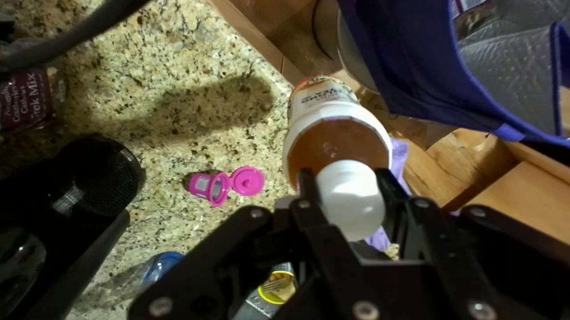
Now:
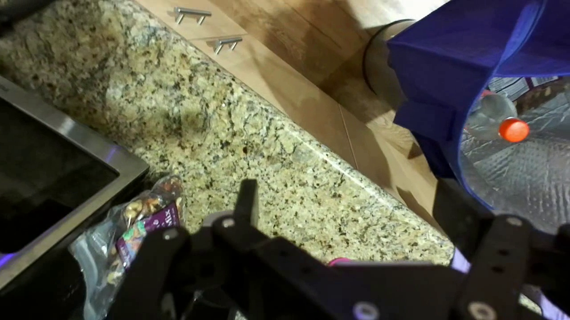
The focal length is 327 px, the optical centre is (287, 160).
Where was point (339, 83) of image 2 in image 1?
[287, 36]
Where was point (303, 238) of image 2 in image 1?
[206, 140]
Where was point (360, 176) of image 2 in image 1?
[272, 69]
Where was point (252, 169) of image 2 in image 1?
[148, 46]
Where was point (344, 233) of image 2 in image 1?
[251, 136]
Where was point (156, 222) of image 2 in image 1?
[11, 81]
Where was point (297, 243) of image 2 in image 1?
[200, 146]
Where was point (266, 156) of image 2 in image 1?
[165, 31]
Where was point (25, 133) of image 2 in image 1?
out of view
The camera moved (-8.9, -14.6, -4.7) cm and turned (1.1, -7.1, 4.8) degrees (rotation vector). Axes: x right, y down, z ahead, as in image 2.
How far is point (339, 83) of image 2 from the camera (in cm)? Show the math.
Match in image 1: (287, 36)
Lens distortion: small
Without the rotation = (287, 36) rotated by (-1.1, 7.1, -4.8) degrees = (317, 41)
Disparity in y = 41 - 83 = -42 px
Pixels from centre = 41 - 160 = -119 px
Depth = (focal length * move down - pixels from centre * move ahead) / disparity = (327 * (-14.6) - (-119) * (-4.7)) / (-42) = (-4774.2 - 559.3) / (-42) = -5333.5 / (-42) = 127.0 cm
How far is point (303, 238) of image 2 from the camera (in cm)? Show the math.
Match in image 1: (206, 140)
Lens distortion: small
Without the rotation = (206, 140) rotated by (-1.1, 7.1, -4.8) degrees = (247, 152)
Disparity in y = 152 - 238 = -86 px
Pixels from centre = 152 - 160 = -8 px
Depth = (focal length * move down - pixels from centre * move ahead) / disparity = (327 * (-14.6) - (-8) * (-4.7)) / (-86) = (-4774.2 - 37.6) / (-86) = -4811.8 / (-86) = 56.0 cm
